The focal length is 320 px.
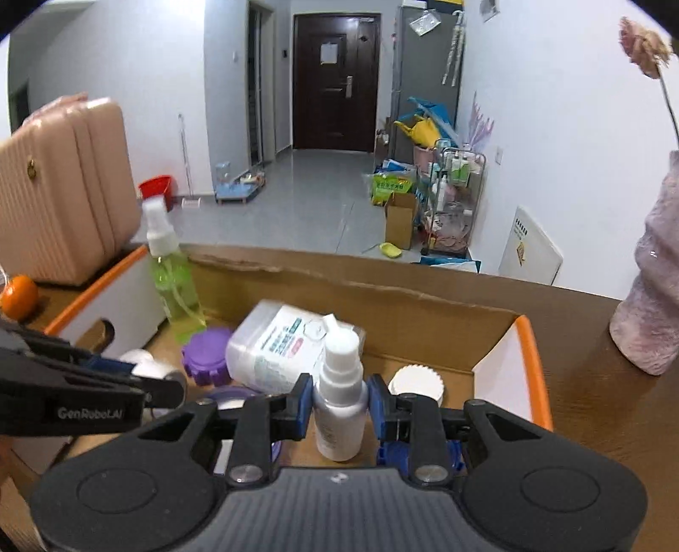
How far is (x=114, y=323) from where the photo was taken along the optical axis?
0.217 meters

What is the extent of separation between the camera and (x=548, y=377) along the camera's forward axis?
23.8 centimetres

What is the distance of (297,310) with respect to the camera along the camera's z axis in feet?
0.749

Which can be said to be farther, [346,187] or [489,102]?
[346,187]

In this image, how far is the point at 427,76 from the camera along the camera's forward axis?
201.6 centimetres

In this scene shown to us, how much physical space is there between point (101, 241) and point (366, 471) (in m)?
0.406

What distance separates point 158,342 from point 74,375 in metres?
0.179

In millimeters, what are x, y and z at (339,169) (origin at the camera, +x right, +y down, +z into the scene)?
(-8, -1518, 3350)

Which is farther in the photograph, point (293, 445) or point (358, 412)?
point (293, 445)

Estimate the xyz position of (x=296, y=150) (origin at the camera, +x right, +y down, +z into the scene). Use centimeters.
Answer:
(-62.9, -221.3, 415.3)

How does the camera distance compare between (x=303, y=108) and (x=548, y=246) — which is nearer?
(x=548, y=246)

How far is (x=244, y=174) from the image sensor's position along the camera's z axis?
9.456 feet

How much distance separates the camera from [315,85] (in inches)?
140.11

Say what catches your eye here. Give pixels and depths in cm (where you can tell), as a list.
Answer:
- grey tiled floor (318, 204): 250.5 cm
- cluttered wire rack (456, 187)
- dark door (335, 81): 349.8 cm

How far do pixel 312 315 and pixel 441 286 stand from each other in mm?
178

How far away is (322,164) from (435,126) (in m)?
1.827

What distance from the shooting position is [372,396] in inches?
5.07

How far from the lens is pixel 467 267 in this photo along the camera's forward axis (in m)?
1.258
